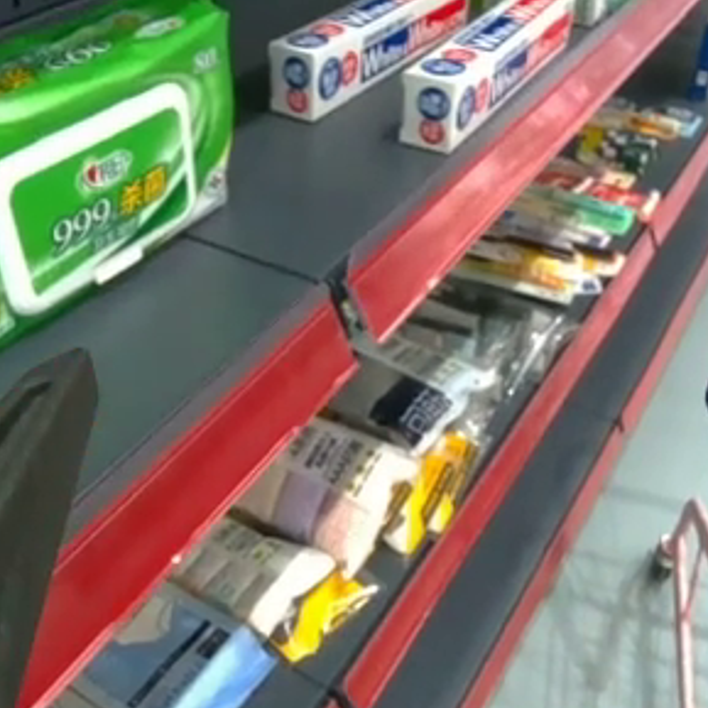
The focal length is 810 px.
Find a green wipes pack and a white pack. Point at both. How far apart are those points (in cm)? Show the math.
Green wipes pack: at (8, 172), depth ≈ 30.9 cm
White pack: at (464, 79), depth ≈ 45.5 cm
Difference across the image ≈ 22.0 cm
Depth difference = 45.5 − 30.9 = 14.6 cm
Distance = √(difference across the image² + depth difference²) = √(22.0² + 14.6²) = 26.4 cm
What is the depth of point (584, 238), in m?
1.141
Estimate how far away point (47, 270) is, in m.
0.343
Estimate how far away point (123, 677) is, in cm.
64.8
